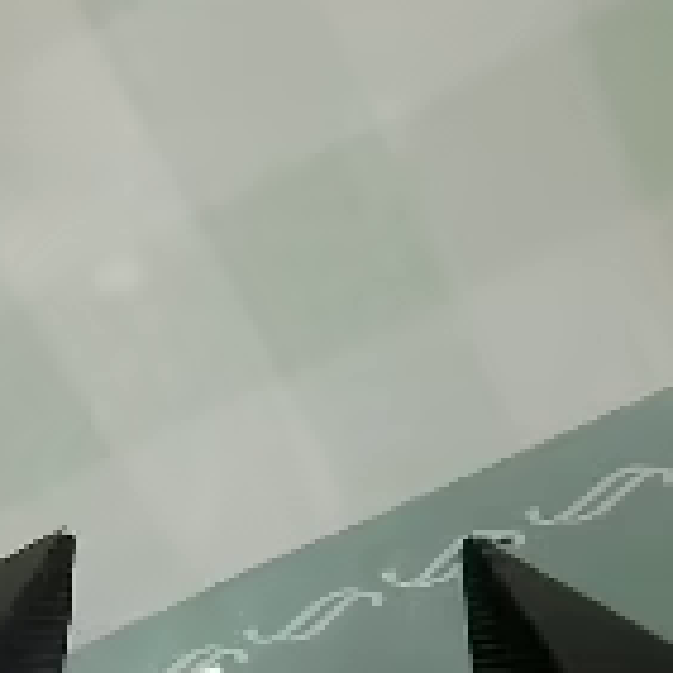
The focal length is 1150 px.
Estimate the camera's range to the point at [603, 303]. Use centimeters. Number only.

24.3

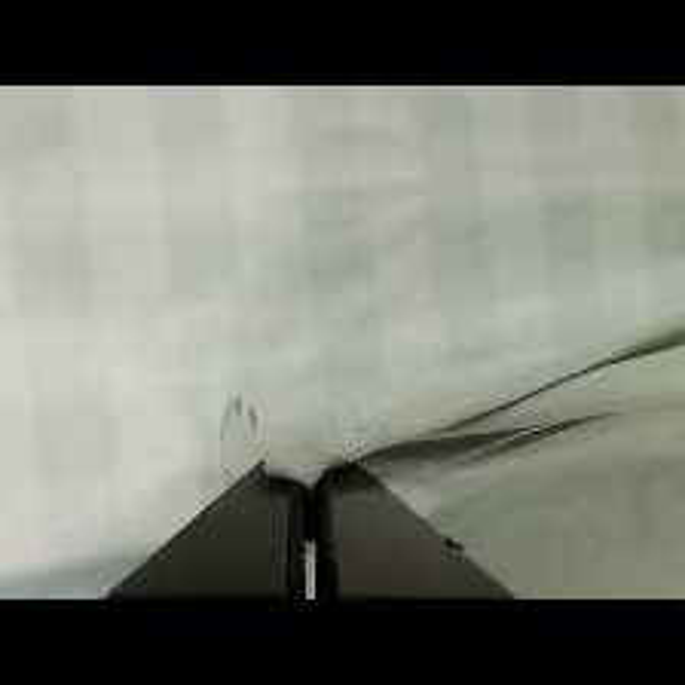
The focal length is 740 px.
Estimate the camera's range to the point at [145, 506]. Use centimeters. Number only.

39.0

